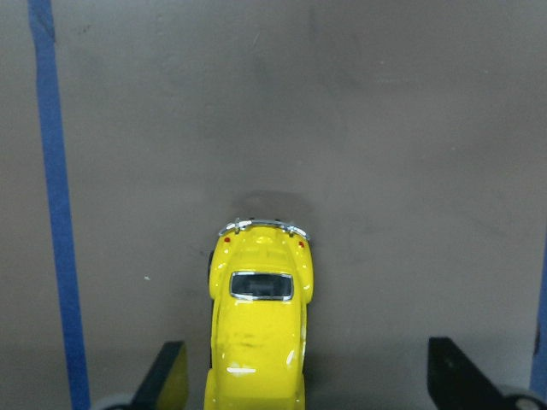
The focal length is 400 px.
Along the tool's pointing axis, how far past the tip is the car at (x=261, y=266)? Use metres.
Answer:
0.009 metres
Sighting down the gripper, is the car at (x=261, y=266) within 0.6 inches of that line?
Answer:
No
